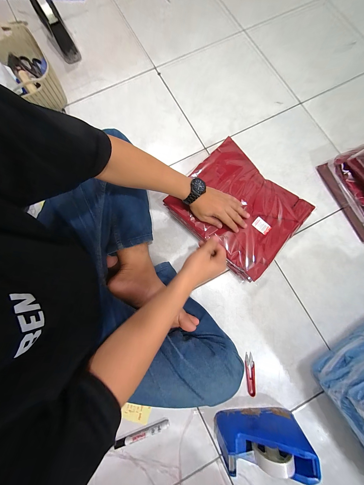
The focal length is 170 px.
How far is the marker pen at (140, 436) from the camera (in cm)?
43.9
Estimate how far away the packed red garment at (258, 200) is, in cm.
48.2
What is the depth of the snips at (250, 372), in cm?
46.4
